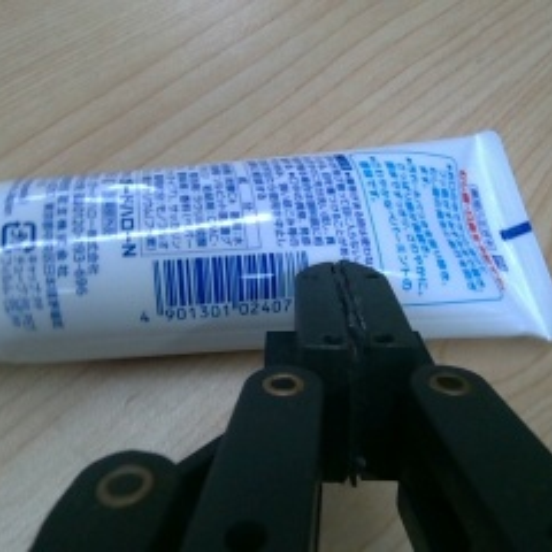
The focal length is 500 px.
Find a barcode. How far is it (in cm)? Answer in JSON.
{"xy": [231, 279], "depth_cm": 11.1}
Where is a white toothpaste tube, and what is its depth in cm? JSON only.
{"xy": [139, 263], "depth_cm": 10.8}
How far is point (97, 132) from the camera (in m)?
0.151
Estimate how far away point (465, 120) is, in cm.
15.4
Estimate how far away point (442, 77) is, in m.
0.161
